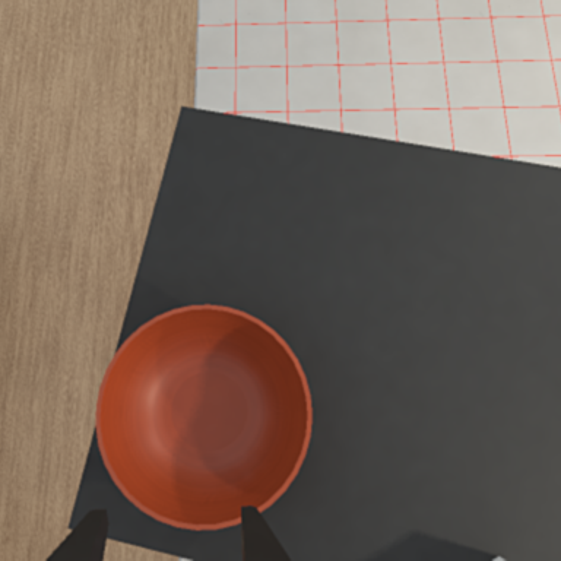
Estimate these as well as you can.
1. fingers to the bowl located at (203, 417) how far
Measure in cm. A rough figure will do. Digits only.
27
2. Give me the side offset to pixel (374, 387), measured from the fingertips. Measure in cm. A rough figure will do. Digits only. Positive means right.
13
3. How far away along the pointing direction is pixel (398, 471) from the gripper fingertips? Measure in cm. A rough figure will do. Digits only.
18
